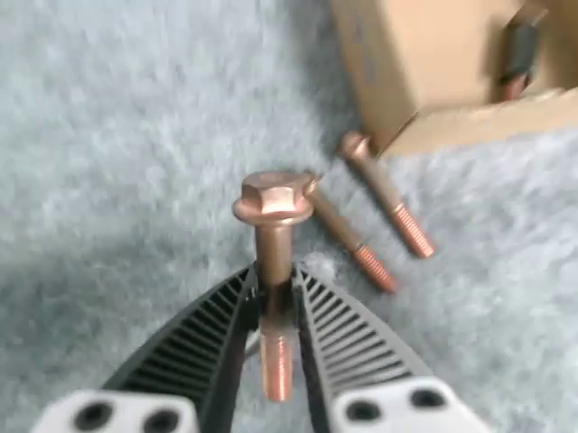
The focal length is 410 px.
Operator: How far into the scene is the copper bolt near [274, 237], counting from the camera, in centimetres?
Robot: The depth is 11.4 cm.
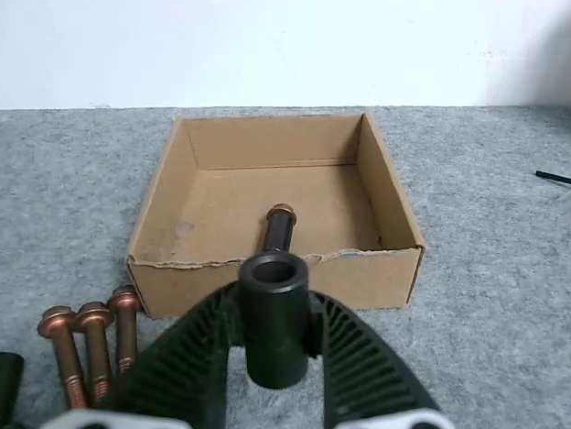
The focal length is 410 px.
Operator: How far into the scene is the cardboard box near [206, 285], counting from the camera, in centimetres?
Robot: The depth is 22.2 cm.
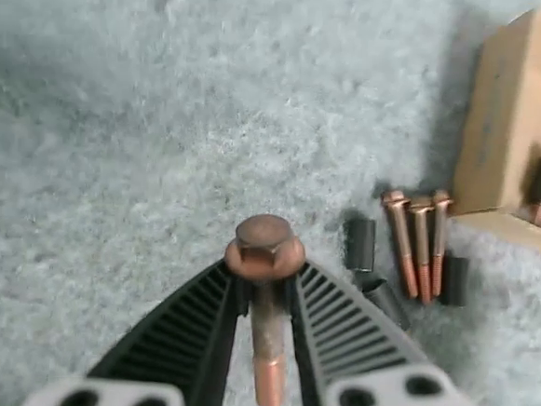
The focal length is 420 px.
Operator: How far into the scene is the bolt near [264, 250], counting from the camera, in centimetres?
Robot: The depth is 11.3 cm.
